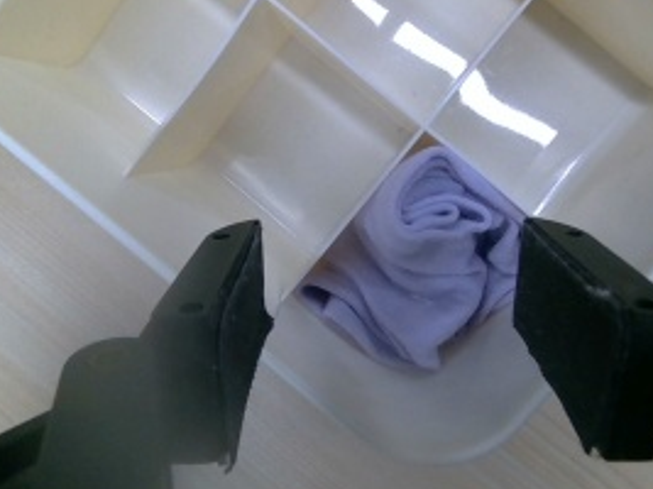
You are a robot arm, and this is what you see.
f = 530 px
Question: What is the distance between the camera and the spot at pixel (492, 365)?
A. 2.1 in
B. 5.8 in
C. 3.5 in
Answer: B

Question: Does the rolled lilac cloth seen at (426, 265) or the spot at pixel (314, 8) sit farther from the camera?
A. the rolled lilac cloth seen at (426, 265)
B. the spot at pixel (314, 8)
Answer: B

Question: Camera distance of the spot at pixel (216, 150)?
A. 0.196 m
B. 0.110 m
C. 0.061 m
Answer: A

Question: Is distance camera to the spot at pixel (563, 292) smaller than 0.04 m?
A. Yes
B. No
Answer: B

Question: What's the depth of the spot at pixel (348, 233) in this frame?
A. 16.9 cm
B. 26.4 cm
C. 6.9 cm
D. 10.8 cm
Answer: A

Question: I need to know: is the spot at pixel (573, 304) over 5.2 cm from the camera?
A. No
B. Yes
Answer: B

